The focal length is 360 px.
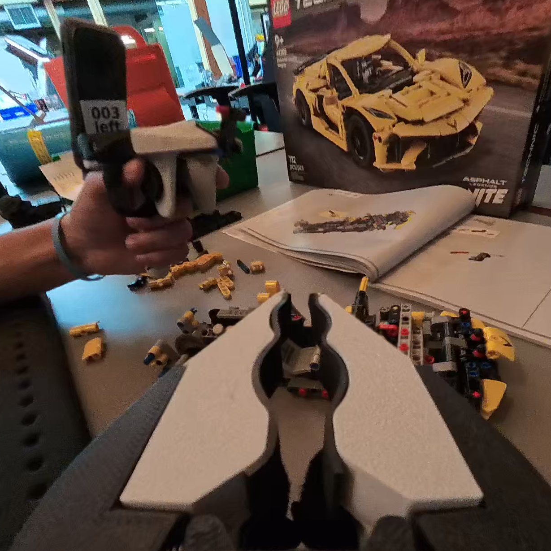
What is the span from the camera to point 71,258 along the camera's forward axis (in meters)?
0.36

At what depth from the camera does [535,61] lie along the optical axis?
353 millimetres

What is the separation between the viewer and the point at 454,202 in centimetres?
41.3

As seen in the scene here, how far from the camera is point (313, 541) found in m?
0.15

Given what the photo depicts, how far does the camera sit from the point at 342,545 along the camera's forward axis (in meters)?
0.15

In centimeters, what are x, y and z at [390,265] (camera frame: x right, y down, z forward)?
(11.4, -0.6, 34.7)

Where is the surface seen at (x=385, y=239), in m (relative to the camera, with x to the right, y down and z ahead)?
(0.118, -0.033, 0.377)

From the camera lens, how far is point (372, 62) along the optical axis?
48.3 centimetres

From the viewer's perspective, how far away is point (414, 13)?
0.43m

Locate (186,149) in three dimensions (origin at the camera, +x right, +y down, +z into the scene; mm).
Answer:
(-56, -79, 264)

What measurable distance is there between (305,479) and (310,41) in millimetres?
556

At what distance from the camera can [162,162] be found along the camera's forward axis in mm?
279

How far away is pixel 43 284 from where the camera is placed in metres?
0.39
